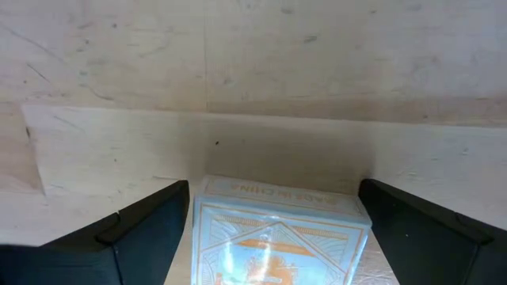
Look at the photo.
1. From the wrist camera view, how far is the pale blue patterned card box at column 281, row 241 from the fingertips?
2.5 centimeters
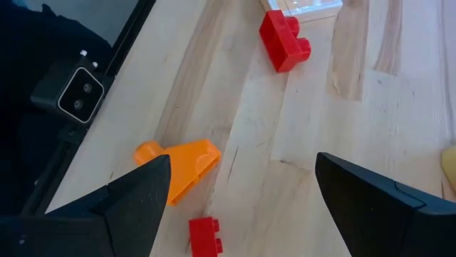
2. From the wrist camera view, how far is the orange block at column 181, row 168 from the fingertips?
10.2 centimeters
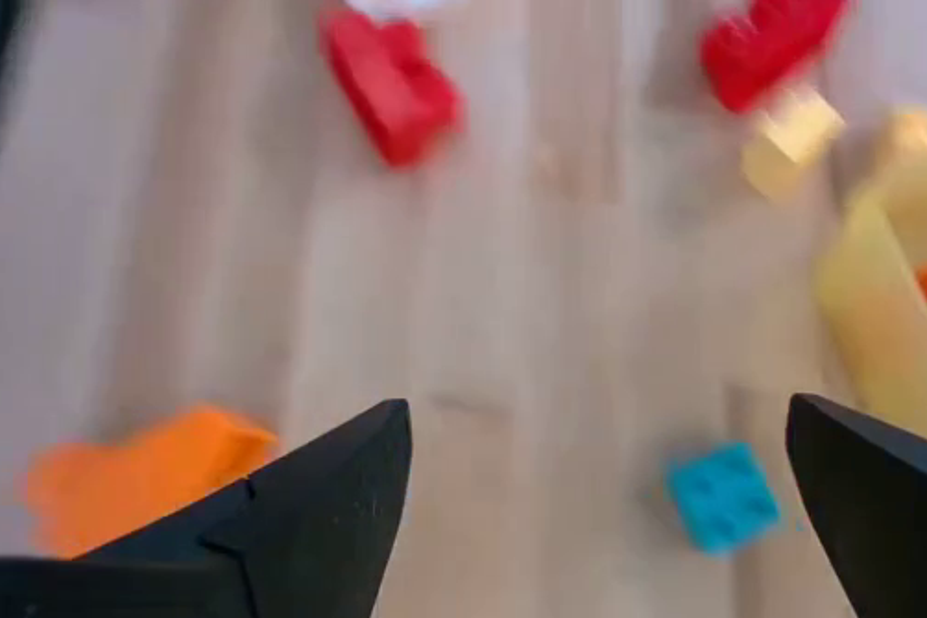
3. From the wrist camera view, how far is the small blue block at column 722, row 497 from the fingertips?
12.8 centimeters
